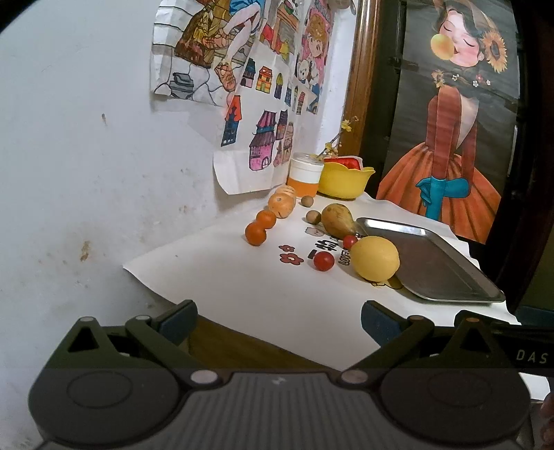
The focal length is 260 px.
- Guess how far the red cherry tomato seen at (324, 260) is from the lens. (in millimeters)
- Its depth is about 304 mm.
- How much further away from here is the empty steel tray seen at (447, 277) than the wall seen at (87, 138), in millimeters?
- That's about 189 mm.
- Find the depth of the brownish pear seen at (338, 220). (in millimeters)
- Around 409 mm.
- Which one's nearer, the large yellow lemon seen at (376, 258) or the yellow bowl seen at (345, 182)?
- It looks like the large yellow lemon is nearer.
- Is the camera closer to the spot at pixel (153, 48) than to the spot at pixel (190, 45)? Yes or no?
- yes
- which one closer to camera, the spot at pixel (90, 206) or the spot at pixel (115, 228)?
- The spot at pixel (90, 206), I think.
